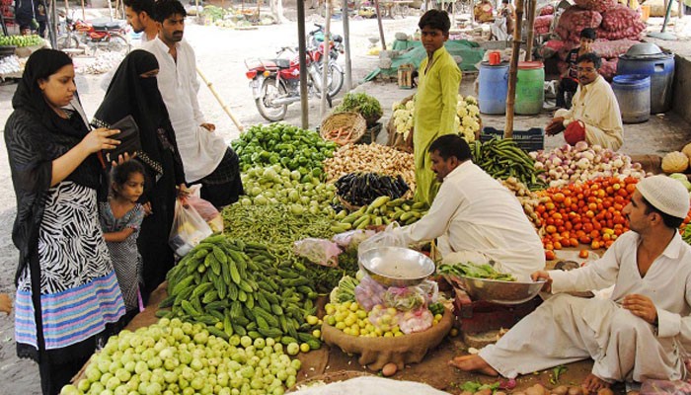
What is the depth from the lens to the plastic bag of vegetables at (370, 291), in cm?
362.9
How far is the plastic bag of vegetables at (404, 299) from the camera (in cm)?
348.0
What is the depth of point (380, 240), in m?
3.941
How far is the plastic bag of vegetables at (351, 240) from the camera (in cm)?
434.0
